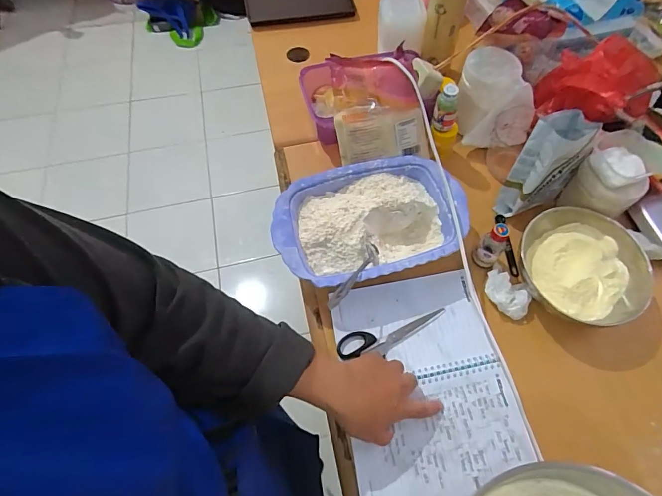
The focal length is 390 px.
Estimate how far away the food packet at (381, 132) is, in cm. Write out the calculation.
Edges: (337, 137), (424, 129)
Real size: about 13.6 cm
Size in pixels = sqrt((424 - 337)^2 + (137 - 129)^2) = 87 px
Depth = focal length * real size / size in pixels = 390 * 13.6 / 87 = 61.0 cm
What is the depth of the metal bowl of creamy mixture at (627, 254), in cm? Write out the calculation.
Edges: (521, 266), (652, 266)
Real size: about 18.8 cm
Size in pixels = 652 - 521 = 131 px
Depth = focal length * real size / size in pixels = 390 * 18.8 / 131 = 56.0 cm
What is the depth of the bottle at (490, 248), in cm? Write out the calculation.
Edges: (506, 225), (477, 265)
Real size: about 7.0 cm
Size in pixels = sqrt((506 - 477)^2 + (265 - 225)^2) = 49 px
Depth = focal length * real size / size in pixels = 390 * 7.0 / 49 = 55.7 cm
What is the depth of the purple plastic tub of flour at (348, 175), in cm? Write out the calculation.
Edges: (271, 240), (466, 196)
Real size: about 29.6 cm
Size in pixels = sqrt((466 - 271)^2 + (240 - 196)^2) = 200 px
Depth = focal length * real size / size in pixels = 390 * 29.6 / 200 = 57.7 cm
